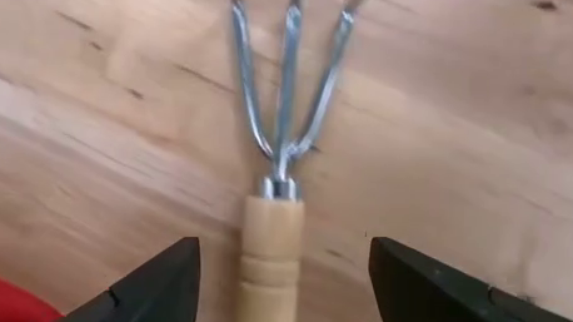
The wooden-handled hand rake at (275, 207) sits 0.6 inches from the gripper's fingertips.
